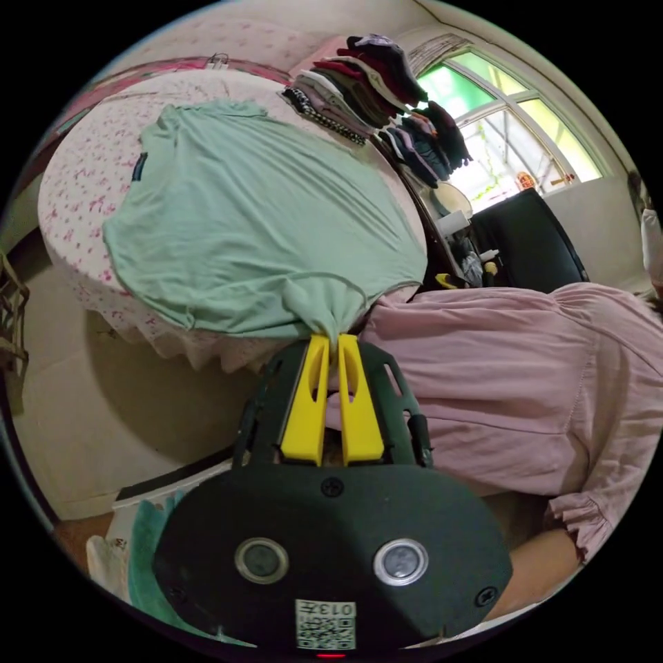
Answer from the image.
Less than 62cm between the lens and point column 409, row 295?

Yes

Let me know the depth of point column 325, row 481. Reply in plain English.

From the viewpoint of this photo, point column 325, row 481 is 4.8cm away.

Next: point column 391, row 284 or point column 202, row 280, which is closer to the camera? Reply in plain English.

Of point column 391, row 284 and point column 202, row 280, the shallower in depth is point column 202, row 280.

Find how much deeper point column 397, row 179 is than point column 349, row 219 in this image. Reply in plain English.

The depth offset of point column 397, row 179 relative to point column 349, row 219 is 32.6cm.

